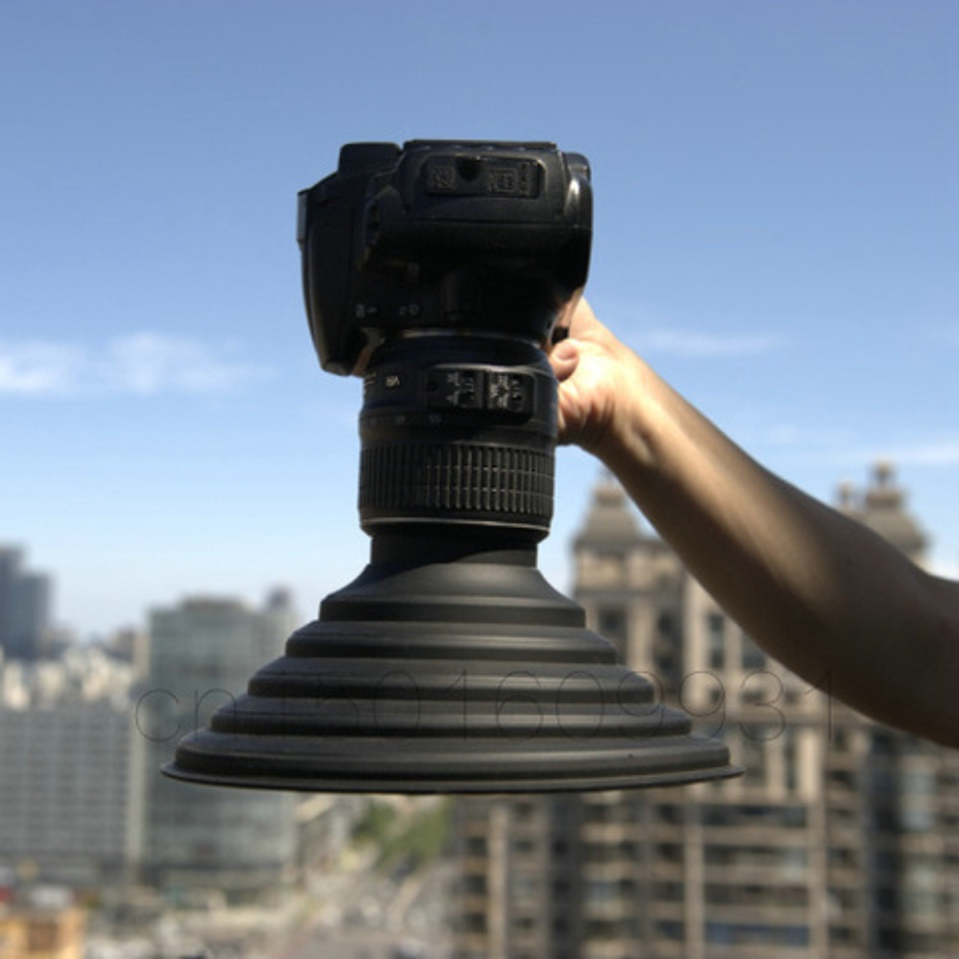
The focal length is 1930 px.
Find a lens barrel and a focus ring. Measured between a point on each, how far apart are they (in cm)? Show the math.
Lens barrel: at (458, 434), depth: about 73.2 cm
Focus ring: at (456, 482), depth: about 73.2 cm
Gap in the image plane: about 1.8 cm
Depth gap = 73.2 - 73.2 = 0.0 cm
Straight-line distance = sqrt(gap in the image plane^2 + depth gap^2) = sqrt(1.8^2 + 0.0^2) = 1.8 cm
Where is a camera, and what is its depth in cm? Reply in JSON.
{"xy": [446, 506], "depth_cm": 73.5}
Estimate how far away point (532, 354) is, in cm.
75.5
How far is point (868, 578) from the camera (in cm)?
100.9
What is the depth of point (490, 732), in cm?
69.7
